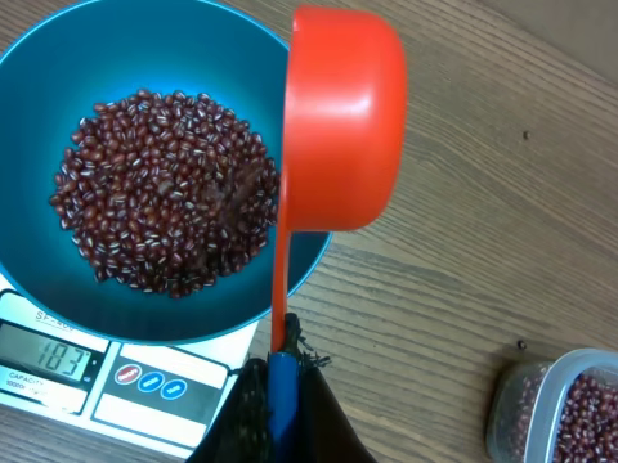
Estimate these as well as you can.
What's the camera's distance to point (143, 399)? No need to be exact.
25 cm

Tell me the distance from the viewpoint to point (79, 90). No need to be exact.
22 cm

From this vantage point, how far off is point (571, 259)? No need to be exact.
37 cm

